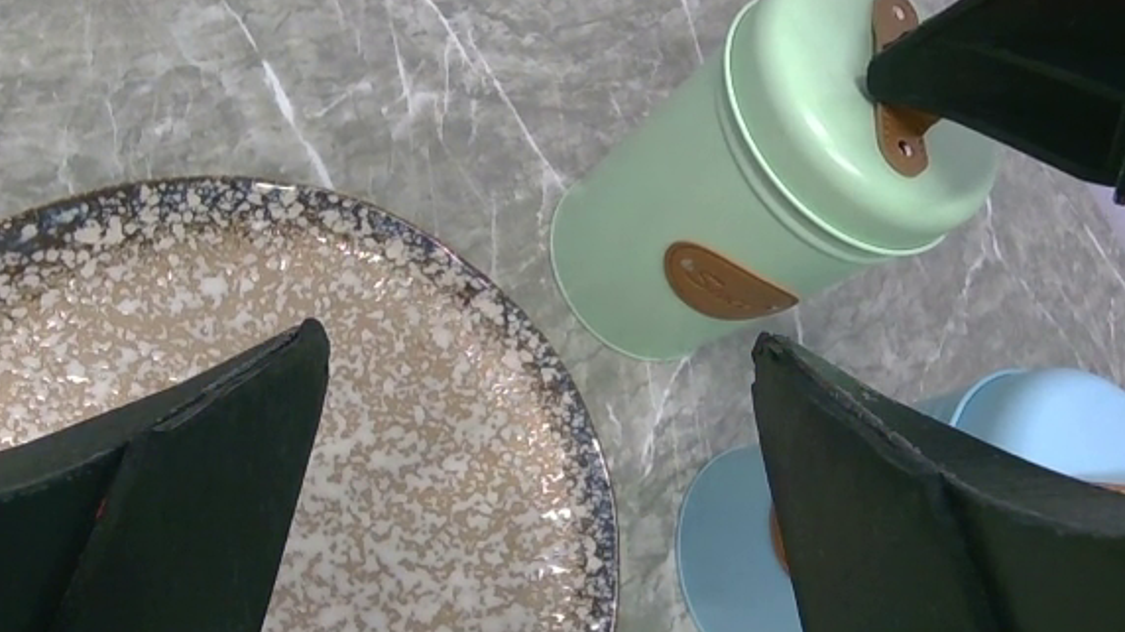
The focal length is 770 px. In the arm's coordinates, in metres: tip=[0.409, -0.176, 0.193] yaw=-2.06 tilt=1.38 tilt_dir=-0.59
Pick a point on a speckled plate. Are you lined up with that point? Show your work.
Speckled plate: at (449, 573)
Where the gripper would land, going straight down: (344, 489)
Error right in the image ≈ 0.044 m
Error up in the image ≈ -0.028 m
Image right, in the arm's axes = (cos(yaw), sin(yaw)) = (cos(-2.06), sin(-2.06)) = (-0.470, -0.883)
Image up, in the arm's axes = (-sin(yaw), cos(yaw)) = (0.883, -0.470)
Move = error right · image right + error up · image up = 0.044 · (-0.470, -0.883) + (-0.028) · (0.883, -0.470) = (-0.045, -0.026) m
Target = tip + move = (0.409, -0.176) + (-0.045, -0.026) = (0.364, -0.202) m
Length of the move = √((-0.045)² + (-0.026)²) = 0.052 m
Lined up (within 0.02 m)? 0.052 ≥ 0.02, so no
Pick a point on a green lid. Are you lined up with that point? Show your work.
Green lid: at (799, 48)
Where the gripper would land, going straight down: (344, 489)
Error right in the image ≈ 0.094 m
Error up in the image ≈ 0.121 m
Image right, in the arm's axes = (cos(yaw), sin(yaw)) = (cos(-2.06), sin(-2.06)) = (-0.470, -0.883)
Image up, in the arm's axes = (-sin(yaw), cos(yaw)) = (0.883, -0.470)
Move = error right · image right + error up · image up = 0.094 · (-0.470, -0.883) + 0.121 · (0.883, -0.470) = (0.063, -0.140) m
Target = tip + move = (0.409, -0.176) + (0.063, -0.140) = (0.472, -0.316) m
Length of the move = √(0.063² + (-0.140)²) = 0.154 m
Lined up (within 0.02 m)? 0.154 ≥ 0.02, so no
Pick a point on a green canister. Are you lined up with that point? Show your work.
Green canister: at (769, 182)
Where the gripper would land, going straight down: (344, 489)
Error right in the image ≈ 0.099 m
Error up in the image ≈ 0.087 m
Image right, in the arm's axes = (cos(yaw), sin(yaw)) = (cos(-2.06), sin(-2.06)) = (-0.470, -0.883)
Image up, in the arm's axes = (-sin(yaw), cos(yaw)) = (0.883, -0.470)
Move = error right · image right + error up · image up = 0.099 · (-0.470, -0.883) + 0.087 · (0.883, -0.470) = (0.030, -0.128) m
Target = tip + move = (0.409, -0.176) + (0.030, -0.128) = (0.439, -0.304) m
Length of the move = √(0.030² + (-0.128)²) = 0.131 m
Lined up (within 0.02 m)? 0.131 ≥ 0.02, so no
